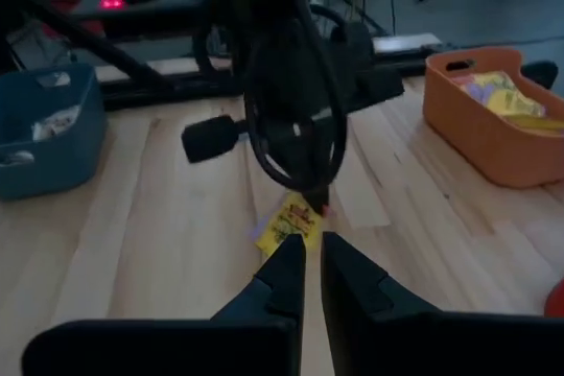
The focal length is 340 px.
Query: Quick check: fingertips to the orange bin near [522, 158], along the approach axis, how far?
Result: Roughly 232 mm.
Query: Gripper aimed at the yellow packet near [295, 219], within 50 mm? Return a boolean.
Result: False
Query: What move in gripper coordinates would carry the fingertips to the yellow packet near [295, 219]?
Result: It's 12 mm to the right, 87 mm down and 202 mm forward.
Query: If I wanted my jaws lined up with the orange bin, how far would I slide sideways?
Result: About 242 mm to the right, I think.
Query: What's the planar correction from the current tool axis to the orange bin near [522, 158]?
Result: To center the orange bin near [522, 158] on the tool axis, the gripper moves 242 mm to the right and 33 mm down.
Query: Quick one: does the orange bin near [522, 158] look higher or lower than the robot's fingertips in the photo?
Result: In the photo, the orange bin near [522, 158] appears higher than the robot's fingertips.
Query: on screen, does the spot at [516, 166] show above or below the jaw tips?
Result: The spot at [516, 166] appears above the jaw tips in the picture.
